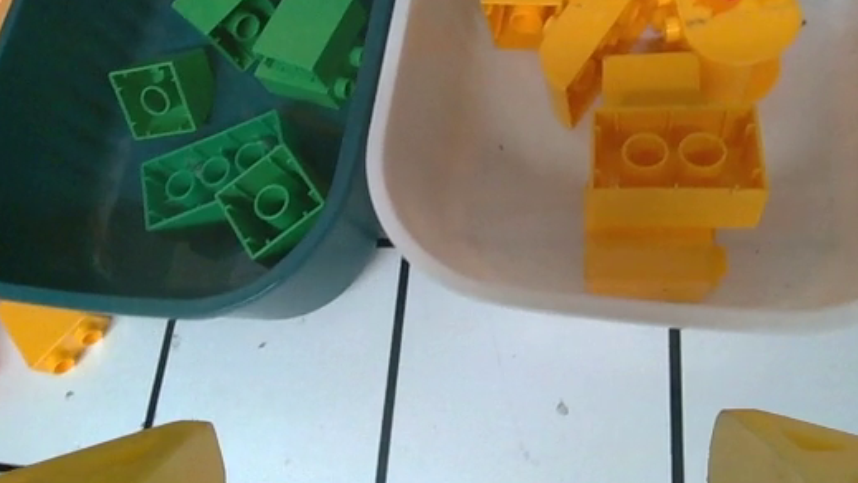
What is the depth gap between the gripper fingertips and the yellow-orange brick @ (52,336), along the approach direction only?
14.6 centimetres
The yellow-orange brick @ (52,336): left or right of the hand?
left
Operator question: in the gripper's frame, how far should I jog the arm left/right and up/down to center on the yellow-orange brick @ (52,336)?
left 16.4 centimetres, down 9.2 centimetres
